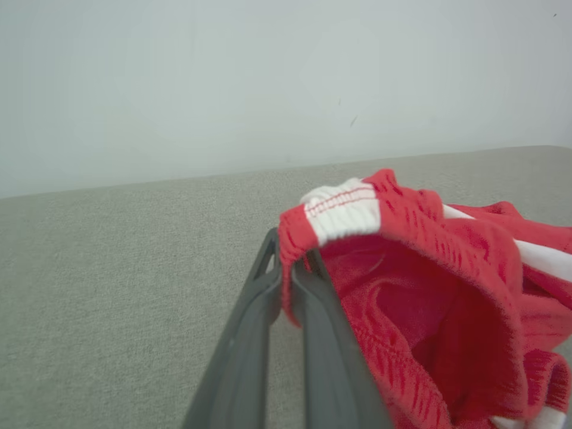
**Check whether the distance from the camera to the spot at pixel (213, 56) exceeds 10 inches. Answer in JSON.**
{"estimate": true}

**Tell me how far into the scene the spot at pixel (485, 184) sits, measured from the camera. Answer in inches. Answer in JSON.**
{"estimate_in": 13.4}

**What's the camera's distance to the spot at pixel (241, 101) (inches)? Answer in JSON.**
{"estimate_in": 17.6}

